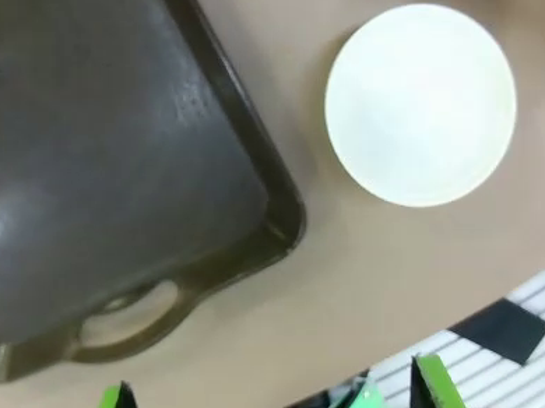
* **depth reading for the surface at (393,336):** 35.9 cm
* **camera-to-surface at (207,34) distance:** 27.3 cm
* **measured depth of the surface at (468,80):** 26.5 cm
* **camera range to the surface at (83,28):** 28.9 cm
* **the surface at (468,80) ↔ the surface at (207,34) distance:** 15.0 cm
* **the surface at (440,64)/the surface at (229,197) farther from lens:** the surface at (229,197)
